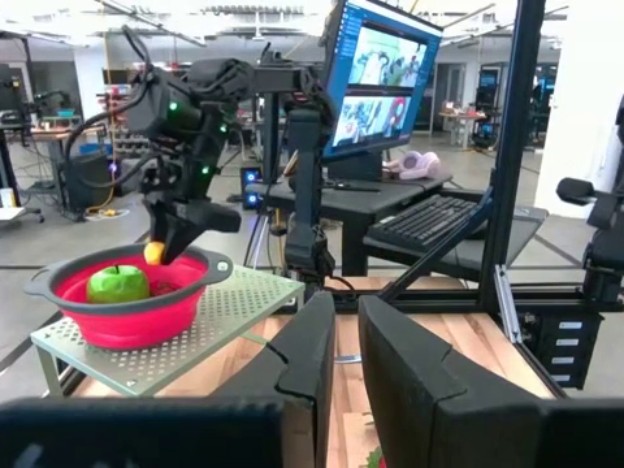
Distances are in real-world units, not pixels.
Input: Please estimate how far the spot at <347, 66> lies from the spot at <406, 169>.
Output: Close to 0.34m.
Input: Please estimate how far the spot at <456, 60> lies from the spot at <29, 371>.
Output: Close to 3.87m.
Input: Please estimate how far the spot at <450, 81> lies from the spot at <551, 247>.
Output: Close to 1.92m.
